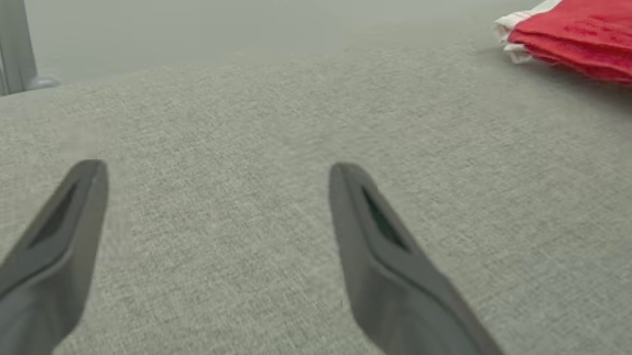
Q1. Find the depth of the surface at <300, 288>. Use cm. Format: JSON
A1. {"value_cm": 17.9}

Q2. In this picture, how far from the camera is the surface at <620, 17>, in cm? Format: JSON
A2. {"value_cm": 32.3}

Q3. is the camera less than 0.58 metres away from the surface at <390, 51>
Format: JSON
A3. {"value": true}

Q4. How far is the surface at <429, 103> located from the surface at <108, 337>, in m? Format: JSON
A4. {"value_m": 0.212}

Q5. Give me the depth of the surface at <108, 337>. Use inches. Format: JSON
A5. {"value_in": 6.0}

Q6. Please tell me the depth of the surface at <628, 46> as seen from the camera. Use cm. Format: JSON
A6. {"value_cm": 30.7}

